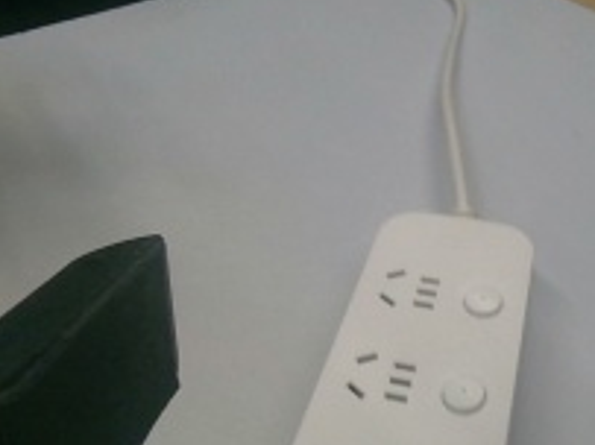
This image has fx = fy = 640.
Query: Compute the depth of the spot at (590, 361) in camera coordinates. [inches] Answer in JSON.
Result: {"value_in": 9.7}
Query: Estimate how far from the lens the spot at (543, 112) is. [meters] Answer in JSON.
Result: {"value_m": 0.379}
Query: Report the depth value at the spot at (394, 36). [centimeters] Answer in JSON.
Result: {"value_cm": 47.3}
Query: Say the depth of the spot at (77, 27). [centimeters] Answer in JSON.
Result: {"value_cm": 53.5}
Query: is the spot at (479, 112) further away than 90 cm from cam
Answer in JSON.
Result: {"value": false}
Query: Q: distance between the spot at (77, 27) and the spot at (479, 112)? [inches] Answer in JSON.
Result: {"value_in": 13.2}
